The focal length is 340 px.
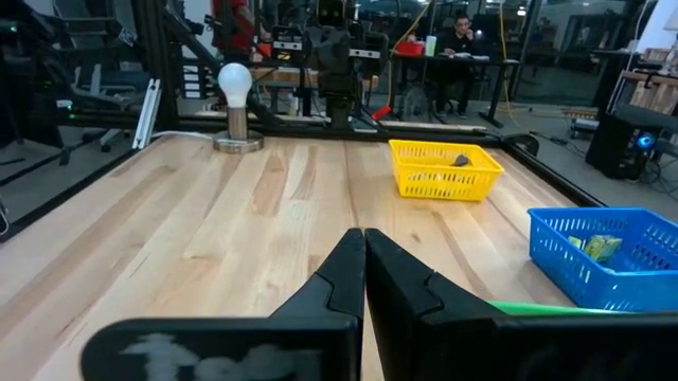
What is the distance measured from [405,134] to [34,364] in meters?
0.674

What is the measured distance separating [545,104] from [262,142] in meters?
4.290

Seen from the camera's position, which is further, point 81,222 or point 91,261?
point 81,222

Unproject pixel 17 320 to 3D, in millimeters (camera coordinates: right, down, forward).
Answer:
(-252, 105, 271)

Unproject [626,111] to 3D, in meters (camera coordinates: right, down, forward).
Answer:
(2.517, -0.663, 2.961)

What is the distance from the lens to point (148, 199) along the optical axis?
459 mm

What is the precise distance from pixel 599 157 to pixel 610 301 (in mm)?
3446

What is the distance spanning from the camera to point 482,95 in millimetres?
4021

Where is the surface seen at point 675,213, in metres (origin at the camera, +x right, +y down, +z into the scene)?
(2.339, 0.175, 2.360)

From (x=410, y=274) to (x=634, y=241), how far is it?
0.462m

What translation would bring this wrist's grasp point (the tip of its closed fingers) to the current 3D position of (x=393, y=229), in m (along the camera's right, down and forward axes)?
(0.061, 0.033, 0.322)

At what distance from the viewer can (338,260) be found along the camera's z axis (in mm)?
81

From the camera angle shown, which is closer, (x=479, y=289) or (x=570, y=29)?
(x=479, y=289)

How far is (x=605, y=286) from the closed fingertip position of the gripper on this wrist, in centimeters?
29.1

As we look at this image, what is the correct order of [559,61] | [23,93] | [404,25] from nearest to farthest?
[23,93]
[404,25]
[559,61]

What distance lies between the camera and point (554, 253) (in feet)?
1.126

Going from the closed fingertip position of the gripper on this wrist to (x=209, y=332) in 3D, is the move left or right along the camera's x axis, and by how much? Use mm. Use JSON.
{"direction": "left", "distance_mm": 23}

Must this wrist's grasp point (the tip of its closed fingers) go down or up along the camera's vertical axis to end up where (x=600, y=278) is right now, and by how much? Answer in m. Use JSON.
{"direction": "down", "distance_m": 0.059}

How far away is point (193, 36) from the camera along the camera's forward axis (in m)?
0.652

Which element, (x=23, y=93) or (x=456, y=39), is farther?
(x=456, y=39)

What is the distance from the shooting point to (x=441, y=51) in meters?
3.459

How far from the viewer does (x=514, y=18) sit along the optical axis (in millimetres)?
3461

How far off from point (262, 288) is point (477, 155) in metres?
0.407

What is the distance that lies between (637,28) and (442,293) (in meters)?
4.542

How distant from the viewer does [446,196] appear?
50.4 centimetres

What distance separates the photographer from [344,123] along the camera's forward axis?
746mm

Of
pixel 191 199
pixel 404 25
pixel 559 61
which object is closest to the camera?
pixel 191 199
